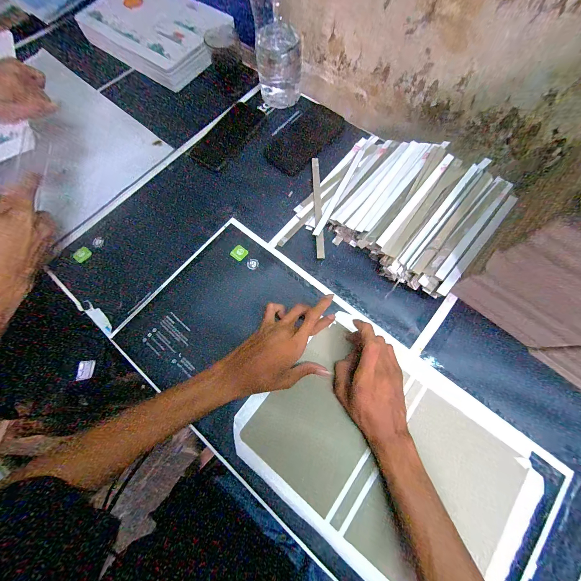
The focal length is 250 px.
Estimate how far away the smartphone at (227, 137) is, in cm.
51.4
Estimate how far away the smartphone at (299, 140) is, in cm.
52.1
